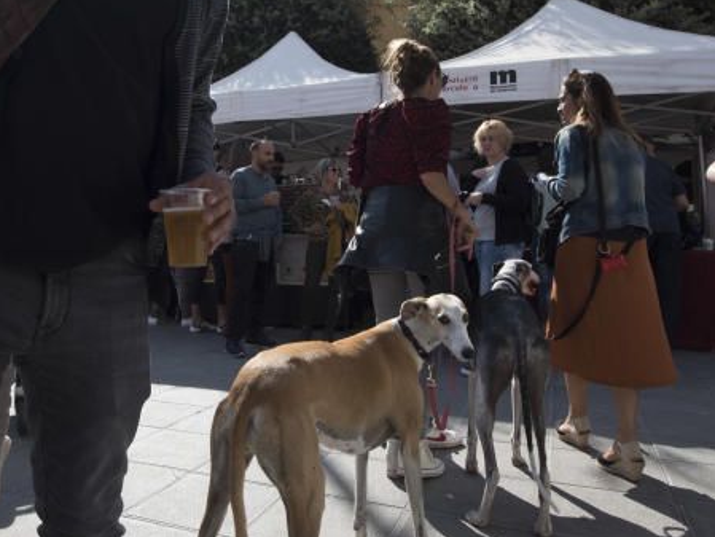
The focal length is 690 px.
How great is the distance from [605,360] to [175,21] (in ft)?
9.22

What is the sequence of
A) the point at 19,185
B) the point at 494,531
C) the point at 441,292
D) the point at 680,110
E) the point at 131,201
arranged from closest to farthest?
the point at 19,185 → the point at 131,201 → the point at 494,531 → the point at 441,292 → the point at 680,110

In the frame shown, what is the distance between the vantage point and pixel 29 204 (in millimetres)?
1092

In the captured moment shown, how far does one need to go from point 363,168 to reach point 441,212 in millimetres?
488

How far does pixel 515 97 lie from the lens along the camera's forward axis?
6.45 m

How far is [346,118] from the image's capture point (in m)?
9.32

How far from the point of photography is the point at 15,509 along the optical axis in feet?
9.79

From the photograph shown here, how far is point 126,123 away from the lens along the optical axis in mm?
1229

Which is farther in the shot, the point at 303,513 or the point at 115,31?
the point at 303,513

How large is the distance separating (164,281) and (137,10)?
2.53ft

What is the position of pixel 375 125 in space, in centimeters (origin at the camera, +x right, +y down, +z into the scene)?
(9, -77, 360)

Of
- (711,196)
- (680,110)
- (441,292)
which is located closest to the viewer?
(441,292)

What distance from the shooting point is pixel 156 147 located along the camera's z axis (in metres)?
1.37

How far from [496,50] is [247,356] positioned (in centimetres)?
396

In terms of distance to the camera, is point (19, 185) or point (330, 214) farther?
point (330, 214)

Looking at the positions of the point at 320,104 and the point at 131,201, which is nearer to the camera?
the point at 131,201

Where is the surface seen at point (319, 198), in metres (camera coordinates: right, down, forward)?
(-0.42, -0.77, 7.28)

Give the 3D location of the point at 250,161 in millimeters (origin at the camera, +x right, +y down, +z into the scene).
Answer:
(-1166, -1173, 7299)

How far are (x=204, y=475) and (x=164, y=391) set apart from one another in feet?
5.58

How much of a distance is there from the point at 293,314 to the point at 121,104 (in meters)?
6.05

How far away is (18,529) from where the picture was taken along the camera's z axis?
2.77m

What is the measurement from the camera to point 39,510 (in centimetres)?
131

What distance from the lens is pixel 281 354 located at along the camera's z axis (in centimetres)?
226
